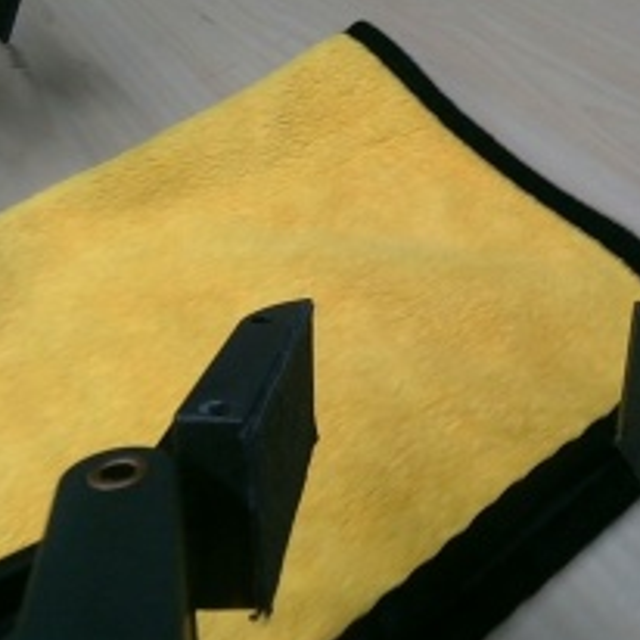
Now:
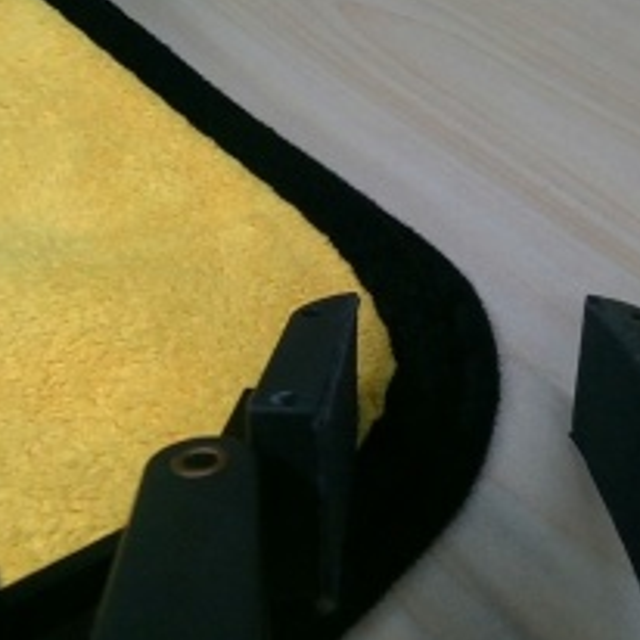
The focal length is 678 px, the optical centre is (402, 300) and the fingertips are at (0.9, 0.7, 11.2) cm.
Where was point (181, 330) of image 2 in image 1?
[541, 305]
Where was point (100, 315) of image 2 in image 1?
[489, 295]
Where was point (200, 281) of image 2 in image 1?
[545, 278]
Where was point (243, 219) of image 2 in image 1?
[564, 245]
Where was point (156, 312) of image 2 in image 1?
[523, 295]
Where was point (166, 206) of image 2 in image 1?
[510, 235]
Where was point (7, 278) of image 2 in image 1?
[428, 271]
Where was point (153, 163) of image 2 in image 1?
[496, 208]
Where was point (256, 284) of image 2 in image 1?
[581, 281]
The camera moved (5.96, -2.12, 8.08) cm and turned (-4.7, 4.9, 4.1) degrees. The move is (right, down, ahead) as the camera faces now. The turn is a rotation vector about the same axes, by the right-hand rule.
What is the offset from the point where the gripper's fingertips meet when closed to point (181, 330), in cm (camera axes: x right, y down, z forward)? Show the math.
In image 1: (541, 305)
Lens distortion: small
With the camera's turn undone = (541, 305) rotated by (4.7, -4.9, -4.1) degrees = (480, 242)
Shift in x = 480 - 181 = 299 px
Pixels from centre = 480 - 402 = 78 px
Depth = (focal length * move right - pixels from centre * move ahead) / shift = (678 * 5.96 - 78 * 8.08) / 299 = (4040.88 - 630.24) / 299 = 3410.64 / 299 = 11.4 cm
Right of the camera = (x - centre x) * depth / focal length = (181 - 402) * 11.4 / 678 = -3.7 cm
Down from the camera = (y - centre y) * depth / focal length = (330 - 300) * 11.4 / 678 = 0.5 cm
Offset = (right, down, depth) - fingertips = (-3.7, 0.5, 11.4) - (0.9, 0.7, 11.2) = (-4.6, -0.2, 0.2) cm
Between the fingers? maybe
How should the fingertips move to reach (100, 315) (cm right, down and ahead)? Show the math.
In image 1: (489, 295)
Lens distortion: small
With the camera's turn undone = (489, 295) rotated by (4.7, -4.9, -4.1) degrees = (428, 235)
Shift in x = 428 - 100 = 328 px
Pixels from centre = 428 - 402 = 26 px
Depth = (focal length * move right - pixels from centre * move ahead) / shift = (678 * 5.96 - 26 * 8.08) / 328 = (4040.88 - 210.08) / 328 = 3830.8 / 328 = 11.7 cm
Right of the camera = (x - centre x) * depth / focal length = (100 - 402) * 11.7 / 678 = -5.2 cm
Down from the camera = (y - centre y) * depth / focal length = (315 - 300) * 11.7 / 678 = 0.3 cm
Offset = (right, down, depth) - fingertips = (-5.2, 0.3, 11.7) - (0.9, 0.7, 11.2) = (-6.1, -0.4, 0.5) cm
Between the fingers? no
